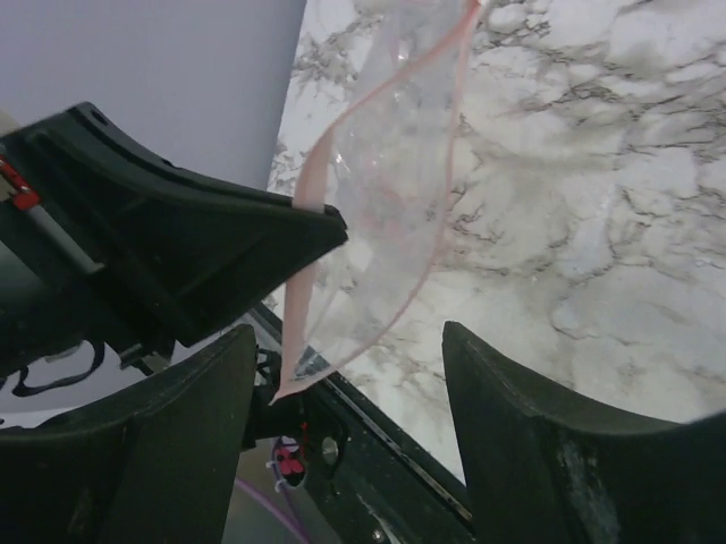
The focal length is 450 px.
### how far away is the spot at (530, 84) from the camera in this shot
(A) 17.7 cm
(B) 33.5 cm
(B) 33.5 cm

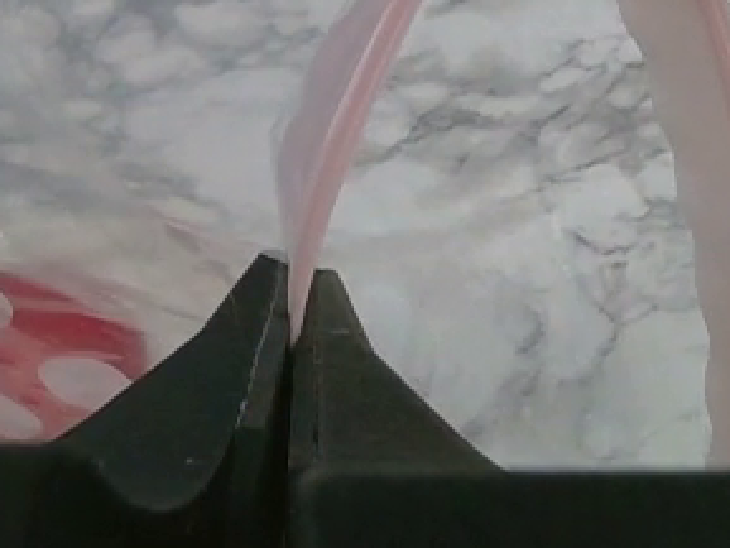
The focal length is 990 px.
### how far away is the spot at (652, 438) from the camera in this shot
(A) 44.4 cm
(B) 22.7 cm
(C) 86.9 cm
(A) 44.4 cm

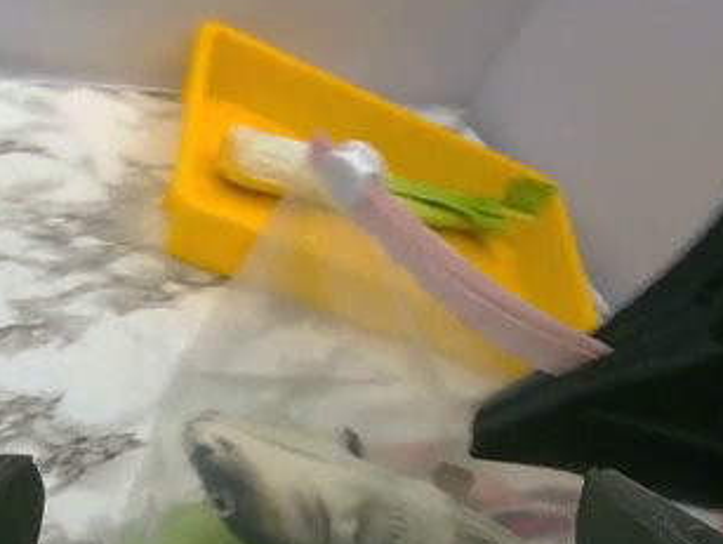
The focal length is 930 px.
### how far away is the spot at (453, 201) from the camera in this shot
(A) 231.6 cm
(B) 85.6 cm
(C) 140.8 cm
(B) 85.6 cm

